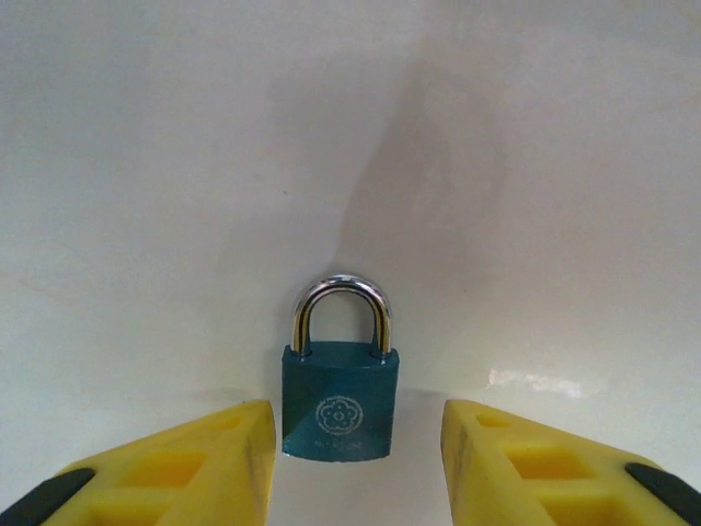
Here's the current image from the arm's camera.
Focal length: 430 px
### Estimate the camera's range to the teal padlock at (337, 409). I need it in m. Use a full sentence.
The estimated depth of the teal padlock at (337, 409) from the camera is 0.089 m.

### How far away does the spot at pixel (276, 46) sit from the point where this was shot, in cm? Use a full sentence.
The spot at pixel (276, 46) is at a depth of 7.8 cm.

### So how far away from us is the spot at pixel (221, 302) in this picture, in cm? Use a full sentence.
The estimated depth of the spot at pixel (221, 302) from the camera is 9.3 cm.

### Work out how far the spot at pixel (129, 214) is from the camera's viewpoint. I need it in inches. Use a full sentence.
The camera sees the spot at pixel (129, 214) at a depth of 3.4 in.

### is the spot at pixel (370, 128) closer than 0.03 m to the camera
nope

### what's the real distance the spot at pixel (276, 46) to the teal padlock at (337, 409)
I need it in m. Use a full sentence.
The actual distance between the spot at pixel (276, 46) and the teal padlock at (337, 409) is close to 0.071 m.

